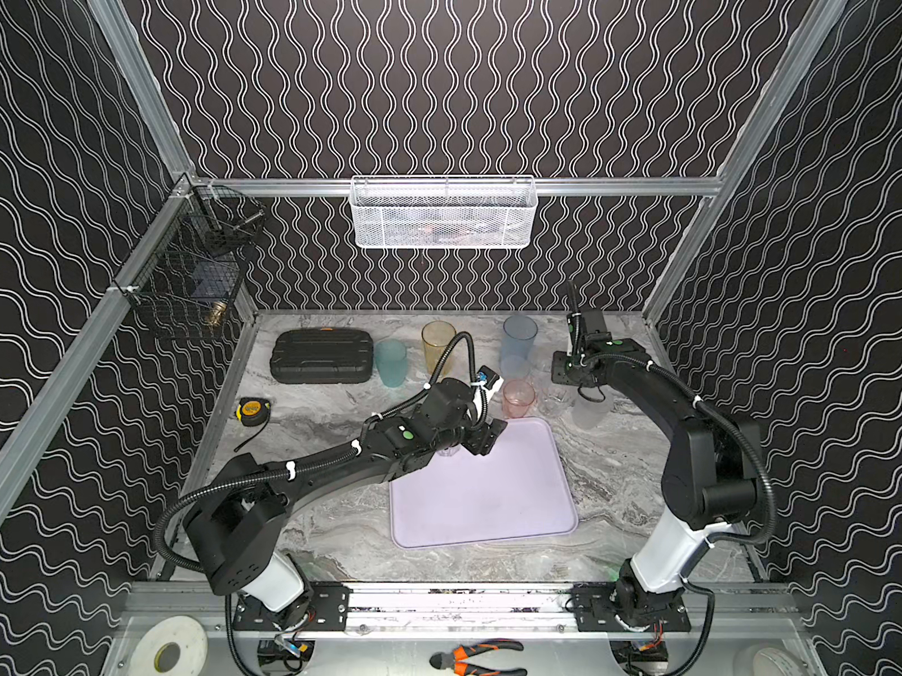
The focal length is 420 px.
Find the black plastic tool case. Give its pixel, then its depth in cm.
(300, 356), 104.0 cm
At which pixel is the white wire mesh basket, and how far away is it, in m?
(459, 219), 0.622 m
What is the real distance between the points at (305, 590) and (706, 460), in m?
0.590
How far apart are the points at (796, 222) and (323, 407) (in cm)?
103.6
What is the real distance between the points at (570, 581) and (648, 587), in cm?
18.5
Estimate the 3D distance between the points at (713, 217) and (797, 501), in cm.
63.4
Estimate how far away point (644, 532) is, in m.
0.847
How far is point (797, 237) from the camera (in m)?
0.760
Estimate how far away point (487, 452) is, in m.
0.735
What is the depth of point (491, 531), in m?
0.839
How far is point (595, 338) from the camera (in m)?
0.746
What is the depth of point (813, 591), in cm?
72.2
